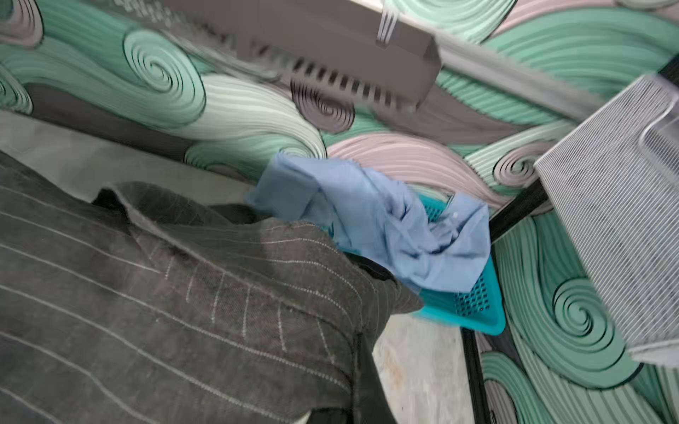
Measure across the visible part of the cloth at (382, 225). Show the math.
Actual span ~ 50.7 cm
Edge pixels: (254, 189), (488, 256)
Span in the image = sqrt((488 - 254)**2 + (256 - 189)**2) = 243 px
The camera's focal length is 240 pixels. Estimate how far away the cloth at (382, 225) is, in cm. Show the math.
Distance = focal length * actual span / span in the image = 240 * 50.7 / 243 = 50.1 cm
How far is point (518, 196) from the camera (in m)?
0.511
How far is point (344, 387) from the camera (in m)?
0.067
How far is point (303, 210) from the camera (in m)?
0.466
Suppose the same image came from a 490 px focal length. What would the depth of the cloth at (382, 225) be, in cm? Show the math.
Distance = focal length * actual span / span in the image = 490 * 50.7 / 243 = 102.2 cm
